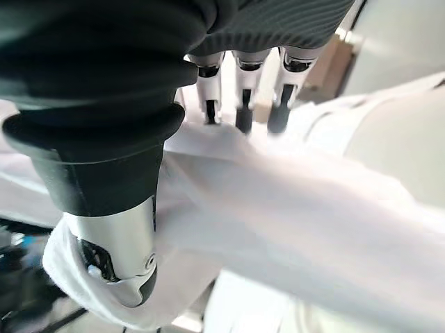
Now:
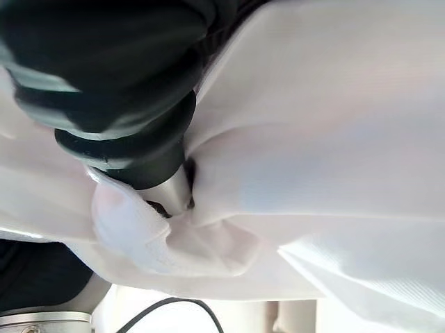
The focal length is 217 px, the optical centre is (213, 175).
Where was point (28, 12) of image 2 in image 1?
on the gripper
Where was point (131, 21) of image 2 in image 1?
on the gripper
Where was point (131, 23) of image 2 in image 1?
on the gripper
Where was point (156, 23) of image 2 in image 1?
on the gripper
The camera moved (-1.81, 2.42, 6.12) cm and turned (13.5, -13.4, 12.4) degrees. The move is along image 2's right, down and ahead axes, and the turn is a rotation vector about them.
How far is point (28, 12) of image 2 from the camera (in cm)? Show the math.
In image 1: it moves with the camera, so can't triangulate
Depth by eye ≈ 3.7 cm
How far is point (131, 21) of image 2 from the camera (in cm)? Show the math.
In image 1: it moves with the camera, so can't triangulate
Depth by eye ≈ 4.5 cm
